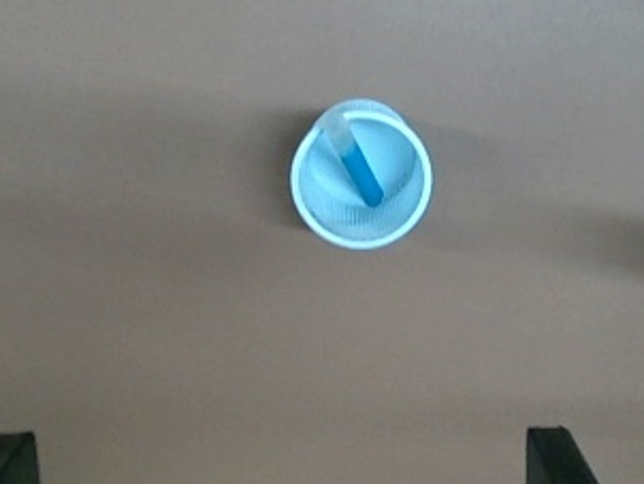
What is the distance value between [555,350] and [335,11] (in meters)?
0.310

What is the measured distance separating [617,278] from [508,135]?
140mm

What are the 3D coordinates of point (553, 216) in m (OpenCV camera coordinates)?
(0.175, -0.020, 0.622)

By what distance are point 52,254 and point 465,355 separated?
32.8 cm

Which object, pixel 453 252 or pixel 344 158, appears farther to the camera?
pixel 453 252

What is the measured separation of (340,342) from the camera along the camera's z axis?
0.653 metres

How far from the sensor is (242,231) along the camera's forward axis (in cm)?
63.2

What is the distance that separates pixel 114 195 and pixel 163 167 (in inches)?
1.72

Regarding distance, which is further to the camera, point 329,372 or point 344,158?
point 329,372

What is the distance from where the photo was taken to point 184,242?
0.636 m

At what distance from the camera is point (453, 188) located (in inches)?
24.36

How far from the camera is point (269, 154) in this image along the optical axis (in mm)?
616

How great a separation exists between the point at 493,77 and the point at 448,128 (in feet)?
0.164

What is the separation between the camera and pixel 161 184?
625 mm

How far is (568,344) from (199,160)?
1.038 feet

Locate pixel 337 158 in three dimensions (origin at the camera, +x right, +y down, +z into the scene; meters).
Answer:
(0.012, -0.061, 0.600)

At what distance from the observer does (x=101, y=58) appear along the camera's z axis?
60.1cm

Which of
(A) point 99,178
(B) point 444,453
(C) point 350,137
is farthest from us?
(B) point 444,453

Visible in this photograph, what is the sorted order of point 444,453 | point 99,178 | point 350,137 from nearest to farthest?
point 350,137 → point 99,178 → point 444,453

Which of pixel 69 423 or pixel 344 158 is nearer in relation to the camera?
pixel 344 158

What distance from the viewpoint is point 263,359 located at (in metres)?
0.659

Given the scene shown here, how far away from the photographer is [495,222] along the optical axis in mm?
625

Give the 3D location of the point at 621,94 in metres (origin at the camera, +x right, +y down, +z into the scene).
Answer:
(0.221, -0.108, 0.596)
